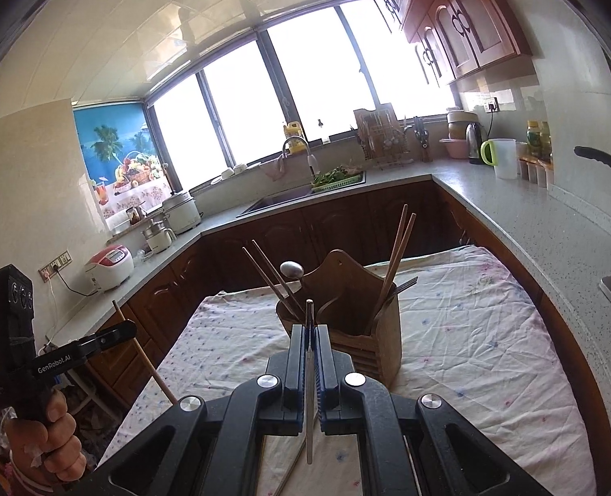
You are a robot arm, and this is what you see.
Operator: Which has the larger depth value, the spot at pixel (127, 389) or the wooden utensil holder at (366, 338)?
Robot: the spot at pixel (127, 389)
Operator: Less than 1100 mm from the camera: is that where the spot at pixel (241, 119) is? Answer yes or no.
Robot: no
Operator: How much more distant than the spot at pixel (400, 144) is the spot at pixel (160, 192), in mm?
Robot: 684 mm
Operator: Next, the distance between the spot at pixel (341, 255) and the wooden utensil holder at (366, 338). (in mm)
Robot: 105 mm
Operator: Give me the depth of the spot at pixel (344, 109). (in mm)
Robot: 1676 mm
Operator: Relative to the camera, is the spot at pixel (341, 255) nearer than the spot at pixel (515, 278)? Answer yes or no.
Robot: yes
